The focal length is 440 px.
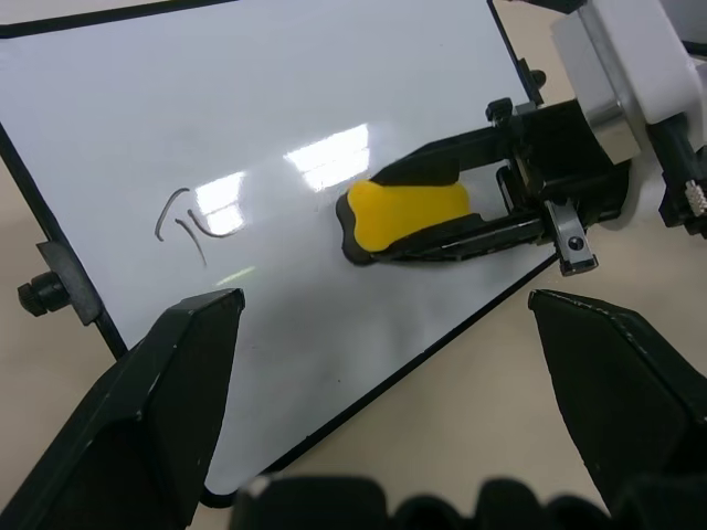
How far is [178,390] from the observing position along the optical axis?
0.220ft

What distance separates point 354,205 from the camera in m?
0.193

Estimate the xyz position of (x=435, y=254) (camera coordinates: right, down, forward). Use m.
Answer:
(0.035, -0.005, 0.186)

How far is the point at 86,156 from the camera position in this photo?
0.159 meters

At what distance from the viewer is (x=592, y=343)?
8.0 cm

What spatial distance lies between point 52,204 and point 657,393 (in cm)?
18.0

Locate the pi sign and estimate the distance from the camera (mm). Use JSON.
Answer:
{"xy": [202, 225], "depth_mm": 177}

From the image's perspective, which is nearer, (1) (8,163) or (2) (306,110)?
(1) (8,163)

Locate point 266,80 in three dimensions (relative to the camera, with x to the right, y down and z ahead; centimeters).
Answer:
(-3.9, -8.5, 19.7)

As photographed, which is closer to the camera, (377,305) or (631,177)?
(631,177)

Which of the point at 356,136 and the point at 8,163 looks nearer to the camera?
the point at 8,163

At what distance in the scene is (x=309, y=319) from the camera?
19.4 cm

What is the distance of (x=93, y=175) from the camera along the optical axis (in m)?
0.160

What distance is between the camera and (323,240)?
0.201 m

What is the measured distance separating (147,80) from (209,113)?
0.026 metres

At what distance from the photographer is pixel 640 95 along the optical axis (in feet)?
0.369

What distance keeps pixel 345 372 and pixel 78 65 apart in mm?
163
